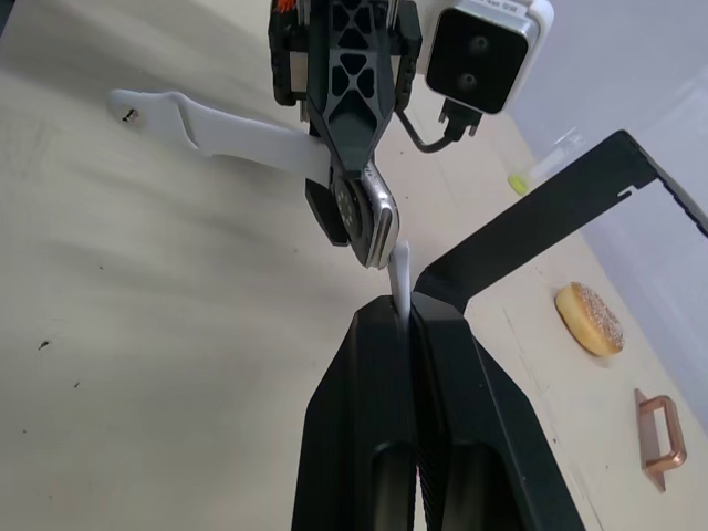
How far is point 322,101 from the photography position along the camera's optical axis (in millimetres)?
134

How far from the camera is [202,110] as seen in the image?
0.453 ft

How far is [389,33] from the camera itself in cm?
17.0

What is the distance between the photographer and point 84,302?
0.175 metres

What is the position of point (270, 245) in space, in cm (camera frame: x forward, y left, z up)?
(25.8, 5.0, 1.1)

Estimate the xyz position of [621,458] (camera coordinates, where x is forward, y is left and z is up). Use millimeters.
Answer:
(393, -246, -180)

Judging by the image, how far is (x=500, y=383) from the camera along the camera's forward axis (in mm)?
69

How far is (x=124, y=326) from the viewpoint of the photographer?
7.07 inches

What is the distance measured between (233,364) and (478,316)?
23.5 centimetres

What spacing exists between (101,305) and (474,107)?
191 mm

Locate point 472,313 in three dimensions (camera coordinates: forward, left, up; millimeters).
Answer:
(369, -101, -43)

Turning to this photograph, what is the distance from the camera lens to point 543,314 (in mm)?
463

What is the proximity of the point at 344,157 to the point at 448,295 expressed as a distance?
222 mm

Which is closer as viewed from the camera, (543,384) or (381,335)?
(381,335)

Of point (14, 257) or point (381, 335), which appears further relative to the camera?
point (14, 257)

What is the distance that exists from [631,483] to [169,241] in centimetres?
42.6

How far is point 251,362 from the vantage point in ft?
0.680

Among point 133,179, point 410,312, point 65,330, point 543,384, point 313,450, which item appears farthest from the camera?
point 543,384

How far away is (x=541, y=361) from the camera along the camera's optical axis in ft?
1.305

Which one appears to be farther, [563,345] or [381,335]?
[563,345]

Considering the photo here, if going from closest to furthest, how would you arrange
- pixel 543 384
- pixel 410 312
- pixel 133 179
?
pixel 410 312 < pixel 133 179 < pixel 543 384

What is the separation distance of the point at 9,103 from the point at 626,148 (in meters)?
0.310

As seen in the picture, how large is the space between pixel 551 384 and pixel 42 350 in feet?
1.240
